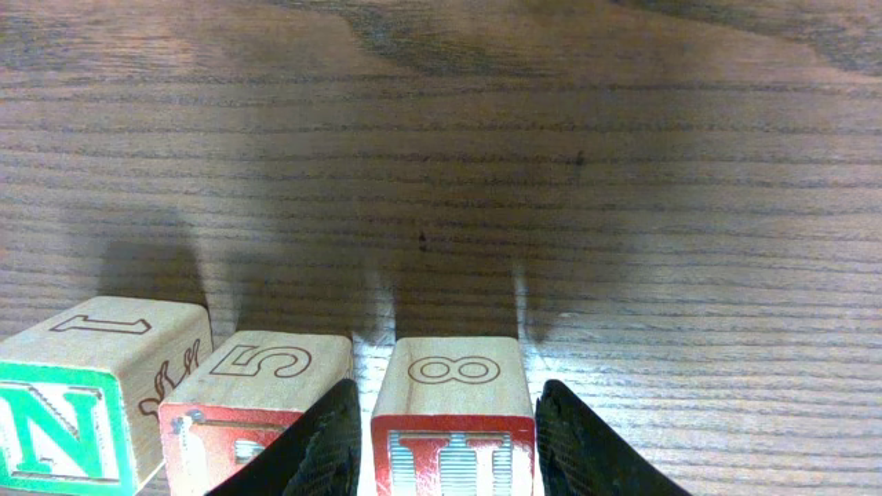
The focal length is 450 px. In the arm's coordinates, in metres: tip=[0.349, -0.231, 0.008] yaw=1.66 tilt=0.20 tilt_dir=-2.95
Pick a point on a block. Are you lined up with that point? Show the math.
Block: at (451, 422)
Going straight down, the gripper lands at: (439, 406)
Gap right in the picture ≈ 0.003 m
Gap up in the picture ≈ 0.008 m (measured in the arm's xy plane; from this camera angle, the point appears below the landing spot)
Picture right, in the arm's axes = (cos(yaw), sin(yaw)) = (cos(1.66), sin(1.66)) = (-0.089, 0.996)
Picture up, in the arm's axes = (-sin(yaw), cos(yaw)) = (-0.996, -0.089)
Move = gap right × picture right + gap up × picture up = 0.003 × (-0.089, 0.996) + 0.008 × (-0.996, -0.089) = (-0.008, 0.002) m
New position = tip + move = (0.349, -0.231) + (-0.008, 0.002) = (0.341, -0.229) m
Length of the move = √((-0.008)² + 0.002²) = 0.008 m
Lined up (within 0.02 m)? 0.008 < 0.02, so yes
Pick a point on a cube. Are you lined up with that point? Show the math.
Cube: at (268, 374)
Going straight down, the gripper lands at: (439, 406)
Gap right in the picture ≈ -0.035 m
Gap up in the picture ≈ 0.008 m
Picture right, in the arm's axes = (cos(yaw), sin(yaw)) = (cos(1.66), sin(1.66)) = (-0.089, 0.996)
Picture up, in the arm's axes = (-sin(yaw), cos(yaw)) = (-0.996, -0.089)
Move = gap right × picture right + gap up × picture up = -0.035 × (-0.089, 0.996) + 0.008 × (-0.996, -0.089) = (-0.005, -0.036) m
New position = tip + move = (0.349, -0.231) + (-0.005, -0.036) = (0.344, -0.267) m
Length of the move = √((-0.005)² + (-0.036)²) = 0.036 m
Lined up (within 0.02 m)? 0.036 ≥ 0.02, so no
